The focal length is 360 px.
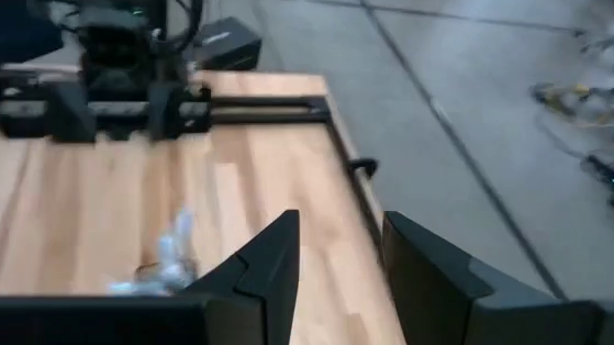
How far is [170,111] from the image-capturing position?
359 mm

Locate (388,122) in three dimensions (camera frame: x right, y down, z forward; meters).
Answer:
(0.548, -0.337, 2.396)

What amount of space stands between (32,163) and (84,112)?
409 mm

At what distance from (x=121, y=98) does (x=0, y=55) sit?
45.60 inches

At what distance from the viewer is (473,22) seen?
12.416ft

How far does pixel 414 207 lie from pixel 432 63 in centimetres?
160.2

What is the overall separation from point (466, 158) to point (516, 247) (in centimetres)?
64.4

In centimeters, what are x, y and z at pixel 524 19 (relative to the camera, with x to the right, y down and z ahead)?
(261.8, -184.4, 420.6)

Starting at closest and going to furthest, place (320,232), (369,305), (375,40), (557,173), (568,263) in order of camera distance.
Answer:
(369,305) → (320,232) → (568,263) → (557,173) → (375,40)

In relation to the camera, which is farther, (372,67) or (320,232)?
(372,67)

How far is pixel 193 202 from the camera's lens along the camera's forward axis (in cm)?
64.2

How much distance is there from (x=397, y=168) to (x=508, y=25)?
297.1cm

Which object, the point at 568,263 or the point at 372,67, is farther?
the point at 372,67

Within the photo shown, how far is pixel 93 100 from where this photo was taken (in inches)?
13.12

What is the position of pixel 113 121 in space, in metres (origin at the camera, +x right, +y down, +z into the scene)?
(-0.190, -0.050, 0.347)

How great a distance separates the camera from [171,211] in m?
0.620

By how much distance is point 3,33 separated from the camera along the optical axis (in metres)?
1.131

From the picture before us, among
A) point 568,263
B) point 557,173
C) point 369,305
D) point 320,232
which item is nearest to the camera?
point 369,305

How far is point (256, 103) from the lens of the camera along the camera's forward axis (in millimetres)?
820

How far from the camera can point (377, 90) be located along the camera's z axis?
258.7cm

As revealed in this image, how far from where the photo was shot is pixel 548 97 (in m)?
3.133

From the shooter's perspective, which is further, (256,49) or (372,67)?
(372,67)

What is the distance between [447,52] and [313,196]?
9.956 ft
